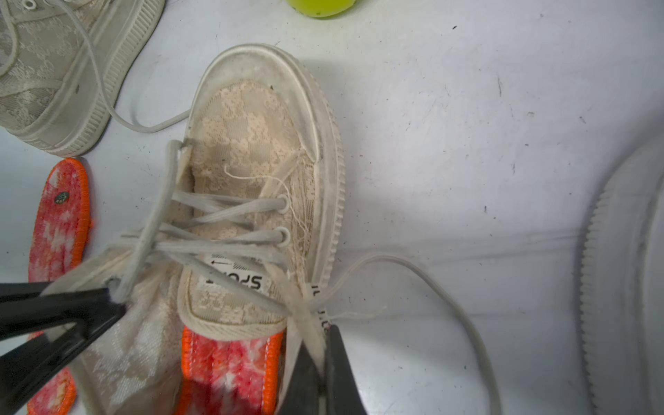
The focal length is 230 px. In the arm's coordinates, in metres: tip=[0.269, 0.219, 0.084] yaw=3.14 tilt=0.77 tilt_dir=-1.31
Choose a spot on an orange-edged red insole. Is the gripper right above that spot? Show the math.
Orange-edged red insole: at (229, 370)
Where the gripper would land: (348, 314)
Gap right in the image ≈ -0.058 m
Gap up in the image ≈ -0.023 m
Image right, in the arm's axes = (cos(yaw), sin(yaw)) = (cos(3.14), sin(3.14)) = (-1.000, 0.002)
Image up, in the arm's axes = (-sin(yaw), cos(yaw)) = (-0.002, -1.000)
Move = gap right · image right + gap up · image up = -0.058 · (-1.000, 0.002) + (-0.023) · (-0.002, -1.000) = (0.058, 0.023) m
Goal = tip + move = (0.269, 0.219) + (0.058, 0.023) = (0.327, 0.242) m
Length of the move = √(0.058² + 0.023²) = 0.062 m
Lined up (within 0.02 m)? 0.062 ≥ 0.02, so no
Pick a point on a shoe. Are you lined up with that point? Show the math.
Shoe: at (54, 108)
Where the gripper would land: (348, 314)
Gap right in the image ≈ -0.276 m
Gap up in the image ≈ 0.168 m
Image right, in the arm's axes = (cos(yaw), sin(yaw)) = (cos(3.14), sin(3.14)) = (-1.000, 0.002)
Image up, in the arm's axes = (-sin(yaw), cos(yaw)) = (-0.002, -1.000)
Move = gap right · image right + gap up · image up = -0.276 · (-1.000, 0.002) + 0.168 · (-0.002, -1.000) = (0.276, -0.169) m
Goal = tip + move = (0.269, 0.219) + (0.276, -0.169) = (0.545, 0.050) m
Length of the move = √(0.276² + (-0.169)²) = 0.324 m
Lined up (within 0.02 m)? 0.324 ≥ 0.02, so no
